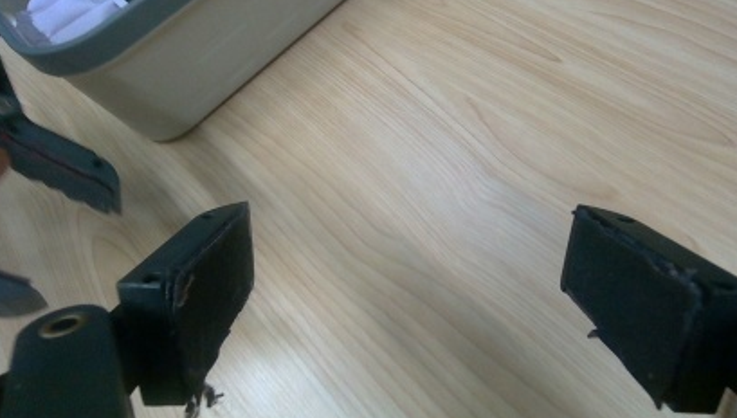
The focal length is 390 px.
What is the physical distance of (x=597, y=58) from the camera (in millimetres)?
237

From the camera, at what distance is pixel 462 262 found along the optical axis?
199 mm

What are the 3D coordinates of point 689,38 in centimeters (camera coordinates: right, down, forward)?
(19.1, -10.2, 23.1)

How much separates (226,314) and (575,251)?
0.078 metres

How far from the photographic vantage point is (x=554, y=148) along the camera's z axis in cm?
21.6

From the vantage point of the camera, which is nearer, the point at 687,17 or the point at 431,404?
the point at 431,404

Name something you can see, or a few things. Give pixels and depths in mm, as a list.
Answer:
- bin (193, 72): 239 mm

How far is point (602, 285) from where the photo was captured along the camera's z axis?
0.264ft

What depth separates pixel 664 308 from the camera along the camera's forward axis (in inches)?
2.60

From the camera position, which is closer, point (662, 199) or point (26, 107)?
point (662, 199)

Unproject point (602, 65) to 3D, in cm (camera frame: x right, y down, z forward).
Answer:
(14.1, -8.7, 23.4)

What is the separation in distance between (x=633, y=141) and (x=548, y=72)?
0.211ft

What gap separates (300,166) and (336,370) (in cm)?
11.9

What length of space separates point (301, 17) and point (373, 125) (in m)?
0.103

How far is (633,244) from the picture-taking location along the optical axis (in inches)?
2.89

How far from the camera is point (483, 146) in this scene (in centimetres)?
22.5

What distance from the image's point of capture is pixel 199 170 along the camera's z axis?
253 mm

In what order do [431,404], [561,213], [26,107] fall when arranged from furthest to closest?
1. [26,107]
2. [561,213]
3. [431,404]
